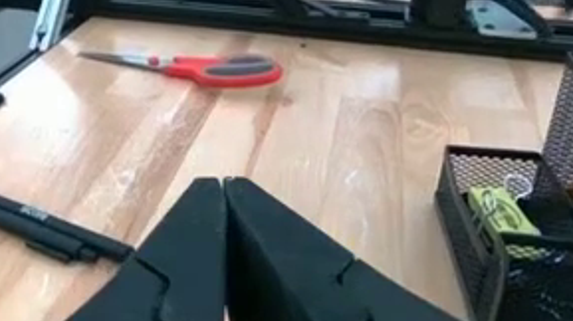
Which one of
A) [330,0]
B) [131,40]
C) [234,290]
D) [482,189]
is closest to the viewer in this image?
[234,290]

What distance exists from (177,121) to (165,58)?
121 millimetres

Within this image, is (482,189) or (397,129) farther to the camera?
(397,129)

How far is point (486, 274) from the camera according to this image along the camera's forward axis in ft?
1.04

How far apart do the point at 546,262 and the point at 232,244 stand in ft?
0.79

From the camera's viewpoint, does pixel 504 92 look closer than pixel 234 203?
No

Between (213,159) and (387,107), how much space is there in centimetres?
15.9

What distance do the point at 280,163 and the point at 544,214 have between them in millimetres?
156

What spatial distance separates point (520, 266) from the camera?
300 mm

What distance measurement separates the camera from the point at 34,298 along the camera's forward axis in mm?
308

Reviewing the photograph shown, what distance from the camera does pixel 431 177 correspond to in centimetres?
43.8

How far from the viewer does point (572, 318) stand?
309 mm

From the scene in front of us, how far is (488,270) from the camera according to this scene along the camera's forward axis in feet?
1.03

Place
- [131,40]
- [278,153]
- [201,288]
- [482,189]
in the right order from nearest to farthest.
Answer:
[201,288], [482,189], [278,153], [131,40]

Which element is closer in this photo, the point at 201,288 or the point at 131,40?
the point at 201,288

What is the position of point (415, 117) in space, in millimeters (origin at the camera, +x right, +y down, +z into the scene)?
(93, -33, 510)

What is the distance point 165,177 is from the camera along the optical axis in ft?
1.35

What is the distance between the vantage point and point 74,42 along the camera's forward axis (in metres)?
0.60

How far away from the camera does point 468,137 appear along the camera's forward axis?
491mm

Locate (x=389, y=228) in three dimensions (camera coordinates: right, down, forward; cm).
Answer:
(5.5, 3.7, 38.8)

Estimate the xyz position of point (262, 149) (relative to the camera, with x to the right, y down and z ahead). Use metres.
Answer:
(-0.018, -0.008, 0.453)

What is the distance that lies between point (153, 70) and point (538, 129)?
30.2 cm

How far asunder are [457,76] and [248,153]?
0.23m
